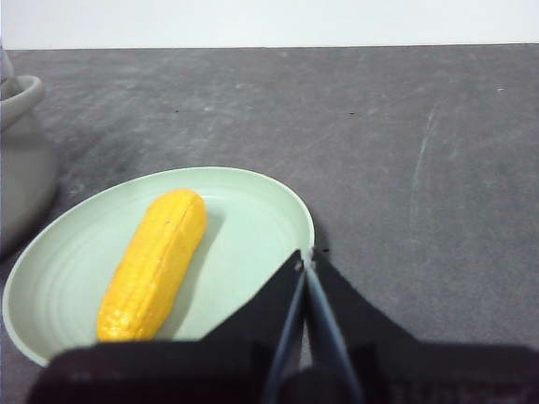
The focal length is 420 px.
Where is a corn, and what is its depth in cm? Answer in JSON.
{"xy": [135, 306], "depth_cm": 23.5}
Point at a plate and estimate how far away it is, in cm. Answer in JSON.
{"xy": [260, 222], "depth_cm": 33.7}
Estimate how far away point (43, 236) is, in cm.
30.8
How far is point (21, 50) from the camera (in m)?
0.861
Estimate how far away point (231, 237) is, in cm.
32.7
